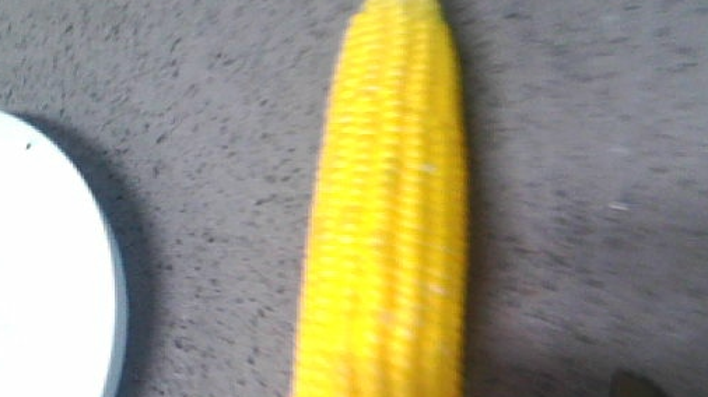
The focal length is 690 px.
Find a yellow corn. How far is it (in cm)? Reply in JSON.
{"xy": [381, 243], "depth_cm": 19.0}
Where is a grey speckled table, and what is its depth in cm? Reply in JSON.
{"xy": [659, 154], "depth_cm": 22.7}
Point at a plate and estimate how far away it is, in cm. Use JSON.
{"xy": [23, 337], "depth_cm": 25.7}
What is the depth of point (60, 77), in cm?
28.7
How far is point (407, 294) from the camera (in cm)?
18.7
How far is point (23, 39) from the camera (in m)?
0.296
